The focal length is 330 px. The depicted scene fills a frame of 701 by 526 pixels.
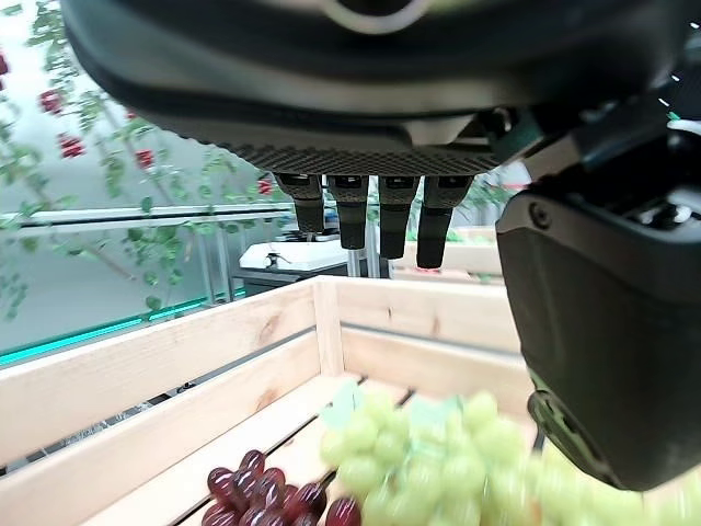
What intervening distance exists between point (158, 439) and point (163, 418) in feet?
0.06

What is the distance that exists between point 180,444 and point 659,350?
0.37m

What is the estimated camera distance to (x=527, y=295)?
0.255 feet

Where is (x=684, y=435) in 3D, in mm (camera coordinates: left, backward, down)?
(-66, -68, 34)

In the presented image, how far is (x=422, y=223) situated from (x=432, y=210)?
1.2cm

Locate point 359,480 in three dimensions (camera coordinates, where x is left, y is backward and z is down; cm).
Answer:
(0.5, -22.3, 14.0)

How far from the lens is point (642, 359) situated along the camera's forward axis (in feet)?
0.21

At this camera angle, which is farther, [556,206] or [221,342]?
[221,342]

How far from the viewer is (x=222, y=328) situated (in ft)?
1.15

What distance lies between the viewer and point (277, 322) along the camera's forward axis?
40.0cm

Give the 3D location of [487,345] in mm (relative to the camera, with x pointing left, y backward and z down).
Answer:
(-124, -339, 75)

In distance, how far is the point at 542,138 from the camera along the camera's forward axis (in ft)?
0.18

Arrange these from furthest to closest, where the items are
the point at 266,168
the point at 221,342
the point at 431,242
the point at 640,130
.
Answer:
the point at 221,342, the point at 431,242, the point at 266,168, the point at 640,130

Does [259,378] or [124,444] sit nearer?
[124,444]

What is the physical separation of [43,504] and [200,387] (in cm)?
13.1

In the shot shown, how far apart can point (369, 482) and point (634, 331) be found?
0.21 metres

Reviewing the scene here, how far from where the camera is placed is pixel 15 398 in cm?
22.7

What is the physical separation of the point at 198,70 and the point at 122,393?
32.5cm

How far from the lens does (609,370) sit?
69mm

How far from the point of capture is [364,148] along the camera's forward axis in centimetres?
6.5

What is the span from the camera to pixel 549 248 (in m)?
0.07

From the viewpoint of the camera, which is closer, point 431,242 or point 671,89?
point 671,89

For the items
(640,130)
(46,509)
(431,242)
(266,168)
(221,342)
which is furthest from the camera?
(221,342)
